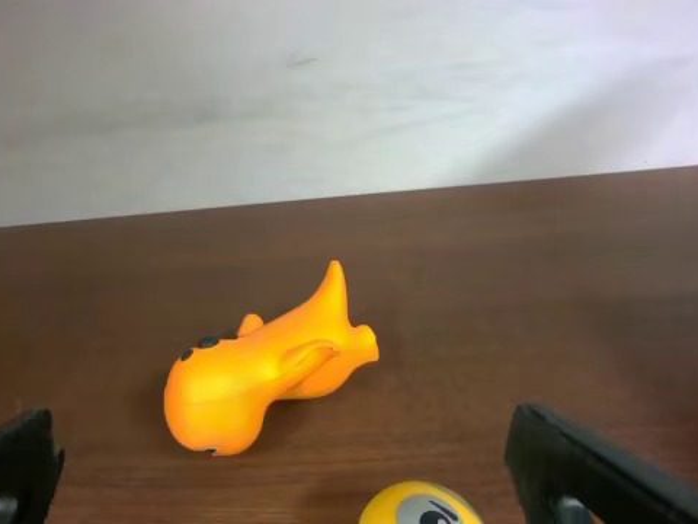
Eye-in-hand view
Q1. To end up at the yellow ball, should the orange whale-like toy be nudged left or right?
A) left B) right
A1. B)

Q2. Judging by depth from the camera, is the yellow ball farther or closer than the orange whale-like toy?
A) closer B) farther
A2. A)

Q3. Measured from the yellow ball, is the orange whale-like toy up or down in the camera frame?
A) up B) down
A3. A)

